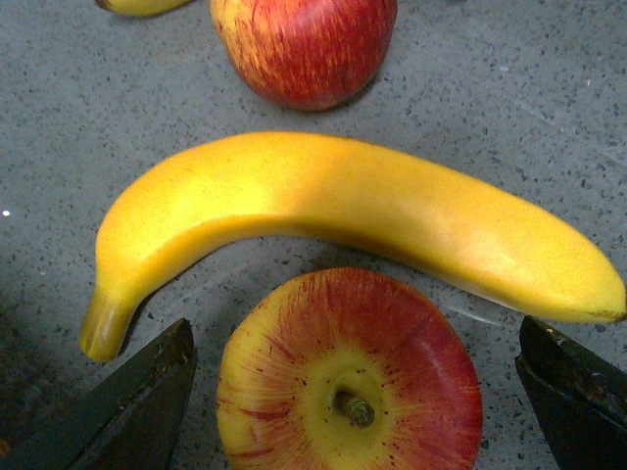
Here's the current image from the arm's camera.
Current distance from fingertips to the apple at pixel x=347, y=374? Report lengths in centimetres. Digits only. 1.6
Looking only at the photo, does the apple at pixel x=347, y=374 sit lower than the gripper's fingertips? yes
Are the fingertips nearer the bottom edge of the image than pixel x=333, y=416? no
